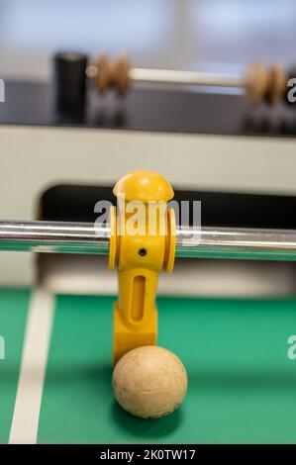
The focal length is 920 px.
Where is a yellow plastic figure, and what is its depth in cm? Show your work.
Location: (139, 254)
Edges: (131, 349), (147, 171)
Apparent span = √((147 - 131)² + (349 - 171)²) = 179 px
Actual span ≈ 9.6 cm
Distance = focal length × actual span / apparent span = 920 × 9.6 / 179 = 49.3 cm
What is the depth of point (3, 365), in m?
0.55
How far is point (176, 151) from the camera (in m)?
0.63
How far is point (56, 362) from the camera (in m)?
0.55
